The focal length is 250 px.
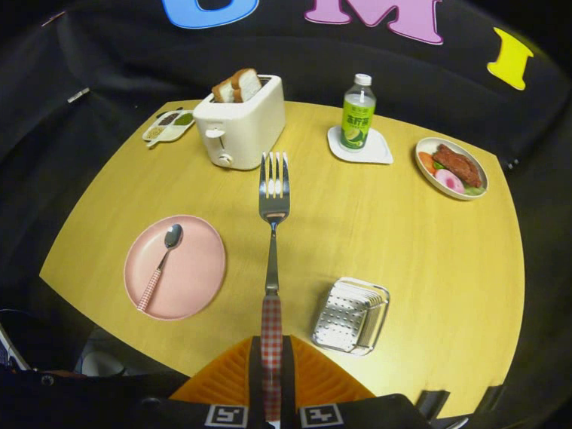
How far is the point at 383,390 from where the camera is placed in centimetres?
25.9

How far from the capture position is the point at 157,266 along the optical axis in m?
0.409

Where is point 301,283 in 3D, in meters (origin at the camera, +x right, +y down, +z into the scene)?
(0.026, 0.126, 0.378)

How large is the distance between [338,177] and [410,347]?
0.394 metres

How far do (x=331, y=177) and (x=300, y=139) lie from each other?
0.525 ft

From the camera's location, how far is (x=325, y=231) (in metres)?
0.431

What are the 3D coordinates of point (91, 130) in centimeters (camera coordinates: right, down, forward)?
(-83.4, -46.5, 77.6)

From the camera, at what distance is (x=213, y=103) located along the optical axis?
1.412 feet

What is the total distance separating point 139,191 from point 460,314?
750 millimetres

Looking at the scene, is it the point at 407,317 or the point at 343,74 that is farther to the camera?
the point at 343,74

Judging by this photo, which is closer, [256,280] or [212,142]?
[256,280]

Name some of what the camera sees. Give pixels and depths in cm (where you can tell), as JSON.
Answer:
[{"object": "spoon", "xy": [161, 265], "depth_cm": 40.1}, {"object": "white toaster", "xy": [240, 121], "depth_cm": 40.8}, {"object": "metal fork", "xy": [273, 190]}, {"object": "round yellow table", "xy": [426, 265], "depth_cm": 37.8}, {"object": "small divided dish", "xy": [168, 127], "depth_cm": 68.0}, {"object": "pink plate", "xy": [197, 280], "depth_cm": 38.7}]

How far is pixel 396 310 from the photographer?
13.32 inches

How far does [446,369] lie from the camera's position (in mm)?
261

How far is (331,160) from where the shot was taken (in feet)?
1.767

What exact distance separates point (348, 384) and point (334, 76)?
790mm

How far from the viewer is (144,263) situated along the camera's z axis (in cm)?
41.2

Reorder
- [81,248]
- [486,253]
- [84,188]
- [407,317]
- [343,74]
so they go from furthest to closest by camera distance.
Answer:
[84,188]
[343,74]
[81,248]
[486,253]
[407,317]
